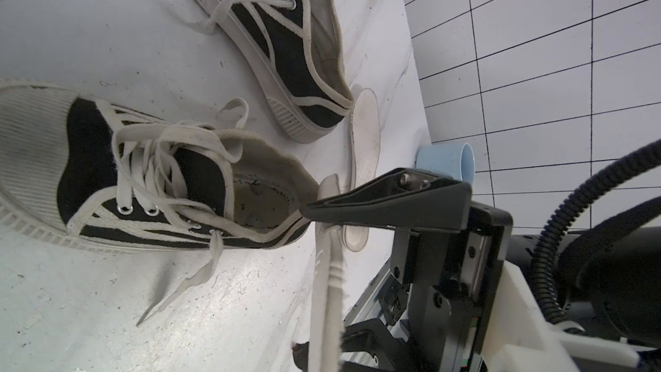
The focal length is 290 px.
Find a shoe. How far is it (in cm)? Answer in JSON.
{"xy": [273, 10], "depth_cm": 23.3}
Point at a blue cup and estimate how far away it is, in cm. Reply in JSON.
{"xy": [441, 157], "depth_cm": 53.2}
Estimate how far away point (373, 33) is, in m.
0.461
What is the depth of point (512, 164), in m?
0.591
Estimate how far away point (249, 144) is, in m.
0.201
